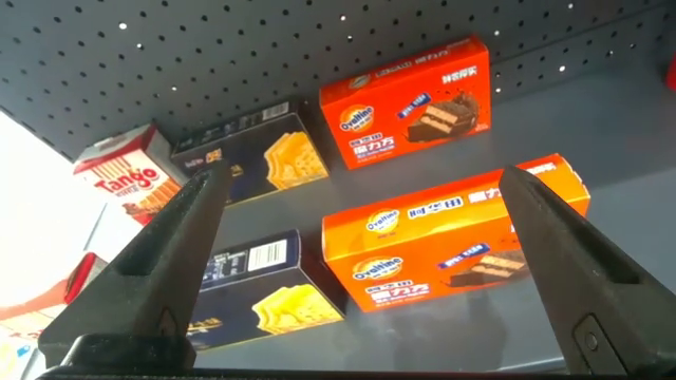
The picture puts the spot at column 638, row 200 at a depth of 30.0 cm.
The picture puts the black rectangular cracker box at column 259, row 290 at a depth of 26.3 cm.
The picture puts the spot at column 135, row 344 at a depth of 6.6 cm.
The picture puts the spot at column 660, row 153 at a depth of 32.1 cm.
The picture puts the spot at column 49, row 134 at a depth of 41.7 cm.
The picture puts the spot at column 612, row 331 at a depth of 7.1 cm.
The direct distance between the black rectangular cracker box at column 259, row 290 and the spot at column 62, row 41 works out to 31.7 cm.
